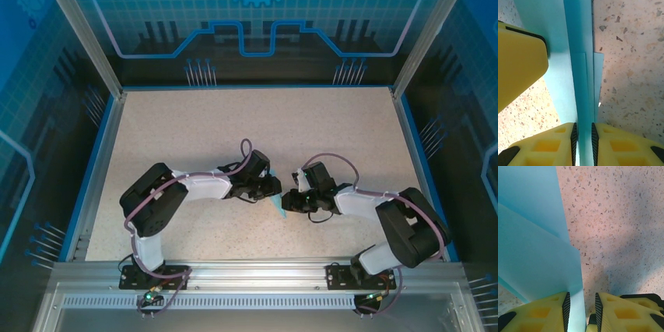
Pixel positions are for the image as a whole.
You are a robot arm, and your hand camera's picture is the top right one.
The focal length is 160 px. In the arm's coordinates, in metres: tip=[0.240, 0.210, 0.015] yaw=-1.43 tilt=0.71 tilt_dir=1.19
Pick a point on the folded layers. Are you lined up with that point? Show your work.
Folded layers: pixel (577, 36)
Where the gripper would land if lowered vertically: (590, 126)
Offset right in the picture: about -0.007 m
Offset up in the picture: about 0.057 m
Picture right, in the arm's axes = (cos(yaw), sin(yaw)) = (cos(-1.43), sin(-1.43)) = (0.140, -0.990)
Picture up, in the arm's axes = (-sin(yaw), cos(yaw)) = (0.990, 0.140)
Move = offset right * picture right + offset up * picture up = -0.007 * (0.140, -0.990) + 0.057 * (0.990, 0.140) = (0.055, 0.015) m
New position = tip + move = (0.240, 0.210) + (0.055, 0.015) = (0.295, 0.225) m
Length of the move = sqrt(0.055^2 + 0.015^2) = 0.057 m
Lined up (within 0.02 m)? 0.057 >= 0.02, so no
